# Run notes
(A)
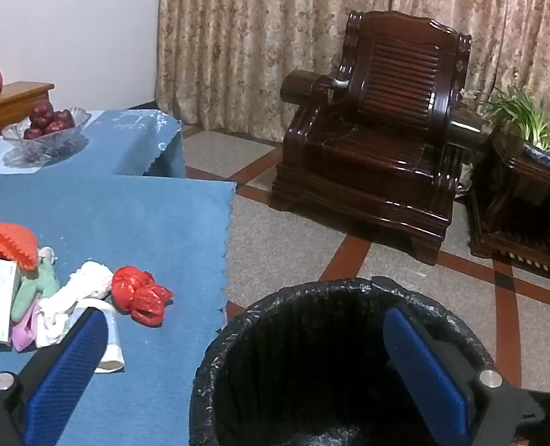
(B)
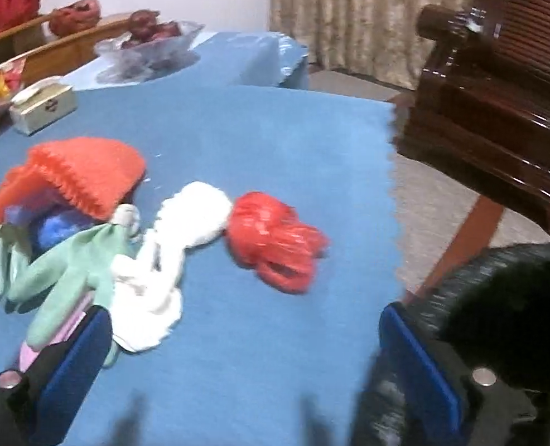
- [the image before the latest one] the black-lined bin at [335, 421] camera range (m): 0.50
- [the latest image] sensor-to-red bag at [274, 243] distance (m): 0.25
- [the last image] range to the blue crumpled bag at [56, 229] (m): 0.27
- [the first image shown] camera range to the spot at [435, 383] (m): 0.08
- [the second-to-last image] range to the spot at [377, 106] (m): 1.75
